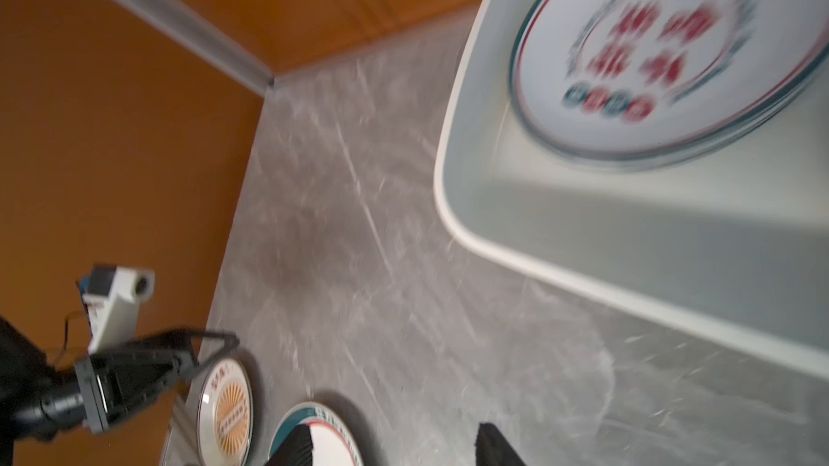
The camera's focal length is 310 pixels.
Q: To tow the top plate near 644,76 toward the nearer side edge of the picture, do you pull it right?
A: yes
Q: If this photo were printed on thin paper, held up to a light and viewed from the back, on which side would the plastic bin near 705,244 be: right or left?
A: left
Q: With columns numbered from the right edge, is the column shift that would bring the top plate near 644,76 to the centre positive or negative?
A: positive
